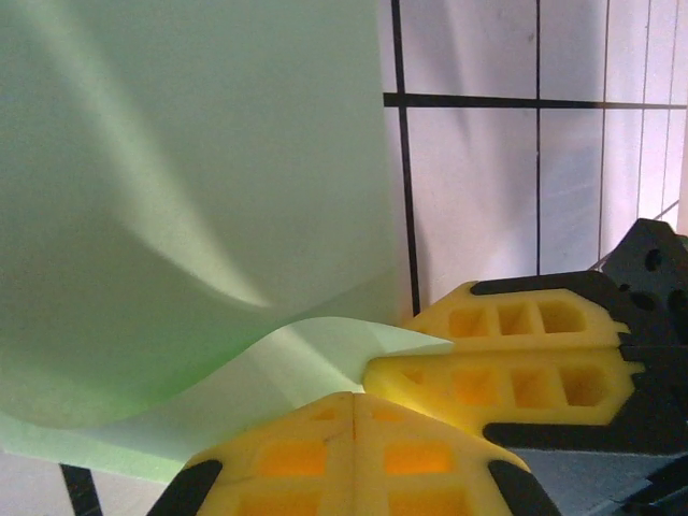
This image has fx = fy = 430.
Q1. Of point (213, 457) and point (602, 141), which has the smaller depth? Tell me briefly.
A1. Point (213, 457).

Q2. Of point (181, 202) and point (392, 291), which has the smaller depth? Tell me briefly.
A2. Point (181, 202).

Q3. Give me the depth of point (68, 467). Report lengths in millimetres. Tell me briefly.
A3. Close to 73 mm.

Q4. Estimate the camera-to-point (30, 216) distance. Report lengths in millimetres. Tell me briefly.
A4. Depth: 66 mm.

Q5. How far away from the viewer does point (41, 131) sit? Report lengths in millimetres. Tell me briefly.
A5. Its depth is about 66 mm.

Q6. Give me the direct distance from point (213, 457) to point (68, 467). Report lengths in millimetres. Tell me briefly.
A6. About 29 mm, straight-line.

